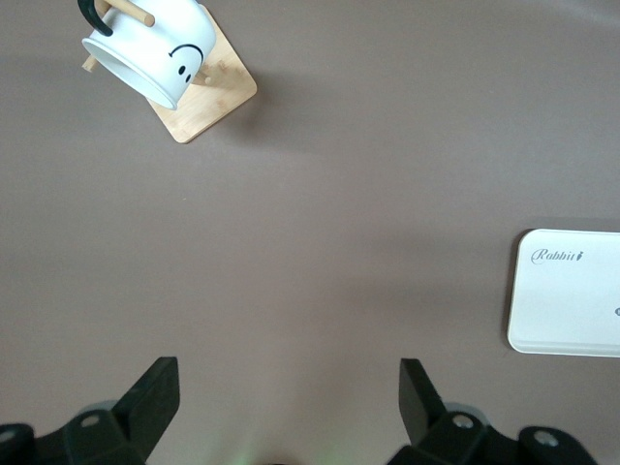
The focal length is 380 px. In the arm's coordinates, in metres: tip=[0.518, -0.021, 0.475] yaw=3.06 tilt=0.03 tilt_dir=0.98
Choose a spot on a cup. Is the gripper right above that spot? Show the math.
Cup: pixel (158, 58)
Spot straight below the gripper: (311, 241)
Error right in the image ≈ -0.124 m
Error up in the image ≈ 0.201 m
Image right, in the arm's axes = (cos(yaw), sin(yaw)) = (cos(3.06), sin(3.06)) = (-0.997, 0.082)
Image up, in the arm's axes = (-sin(yaw), cos(yaw)) = (-0.082, -0.997)
Move = error right * image right + error up * image up = -0.124 * (-0.997, 0.082) + 0.201 * (-0.082, -0.997) = (0.107, -0.211) m
Goal = tip + move = (0.518, -0.021) + (0.107, -0.211) = (0.625, -0.232) m
Length of the move = sqrt(0.107^2 + (-0.211)^2) = 0.237 m
Lined up (within 0.02 m)? 0.237 >= 0.02, so no
